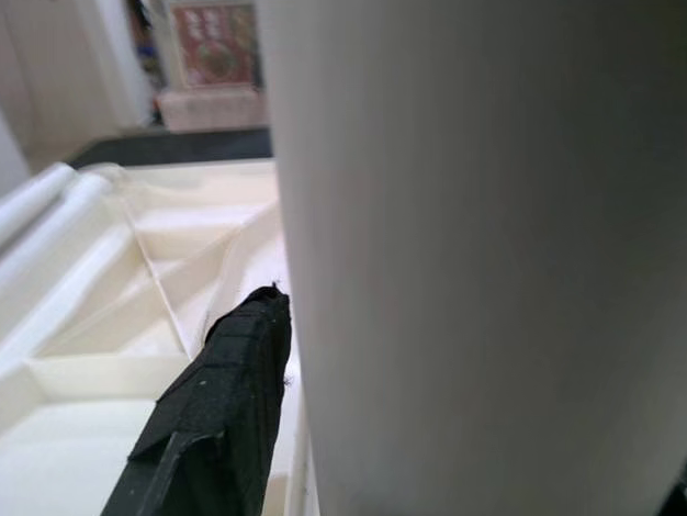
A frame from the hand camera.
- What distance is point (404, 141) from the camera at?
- Measured from the camera, point (404, 141) is 47mm away.
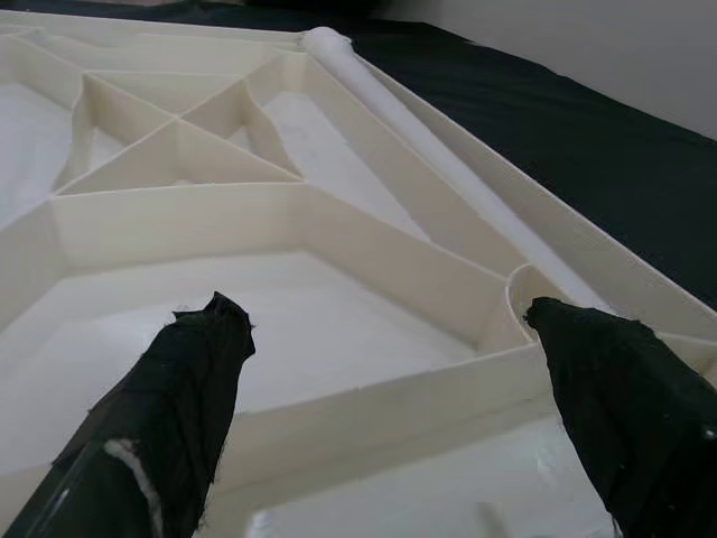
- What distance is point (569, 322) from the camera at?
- Measured from the camera, point (569, 322) is 87mm away.
